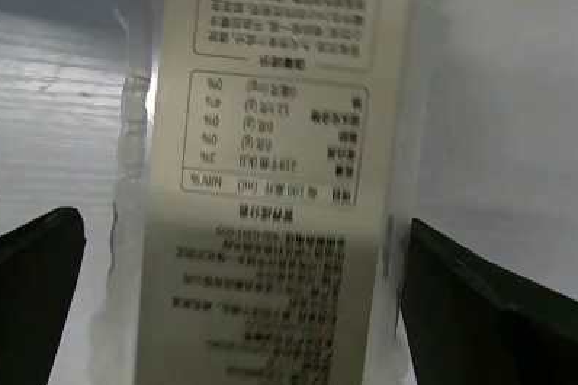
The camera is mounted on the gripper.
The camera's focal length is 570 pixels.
How far to the left or right of where the gripper is pointing is the pale label seen at (272, 176)? A rough figure will do. Tell me briefly.
Answer:
Approximately 9 mm right.
